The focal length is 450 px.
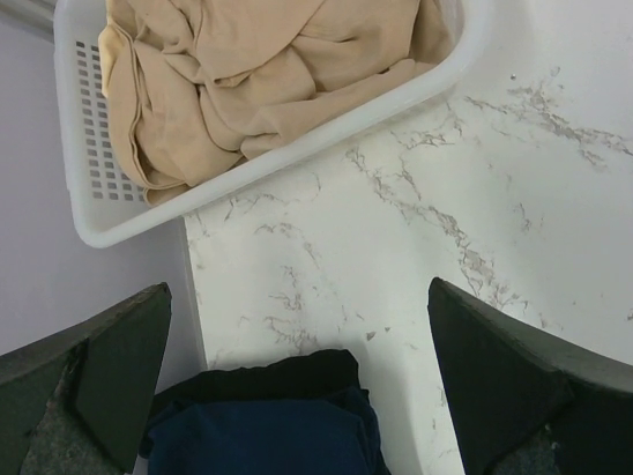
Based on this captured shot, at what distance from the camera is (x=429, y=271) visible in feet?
1.088

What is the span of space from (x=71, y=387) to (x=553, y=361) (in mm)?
92

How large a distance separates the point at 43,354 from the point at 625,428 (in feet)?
0.325

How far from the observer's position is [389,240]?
0.348 meters

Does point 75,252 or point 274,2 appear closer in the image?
point 274,2

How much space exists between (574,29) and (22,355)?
13.70 inches

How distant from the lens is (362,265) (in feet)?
1.175

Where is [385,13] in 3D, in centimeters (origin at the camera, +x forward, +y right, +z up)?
(27.4, 4.2, 13.6)

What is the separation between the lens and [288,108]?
10.16 inches

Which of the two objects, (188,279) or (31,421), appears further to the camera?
(188,279)

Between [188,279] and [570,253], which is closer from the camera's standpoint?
[570,253]

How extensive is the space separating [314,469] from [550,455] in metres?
0.240

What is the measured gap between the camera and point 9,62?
39.6 cm

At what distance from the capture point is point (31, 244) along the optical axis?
0.370 metres

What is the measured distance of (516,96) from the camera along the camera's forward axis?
0.312m

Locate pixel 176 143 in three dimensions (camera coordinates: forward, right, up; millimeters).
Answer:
(362, -114, 76)

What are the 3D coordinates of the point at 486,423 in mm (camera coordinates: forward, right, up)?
(105, 39, -43)

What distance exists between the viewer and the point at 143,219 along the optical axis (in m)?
0.331

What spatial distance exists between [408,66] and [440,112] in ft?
0.252

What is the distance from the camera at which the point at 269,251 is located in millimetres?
403

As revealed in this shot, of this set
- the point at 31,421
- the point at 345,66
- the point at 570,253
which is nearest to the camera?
the point at 31,421

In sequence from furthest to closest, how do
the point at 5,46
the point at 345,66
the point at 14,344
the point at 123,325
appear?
the point at 5,46
the point at 14,344
the point at 345,66
the point at 123,325

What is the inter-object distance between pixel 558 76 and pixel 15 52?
45.3 cm
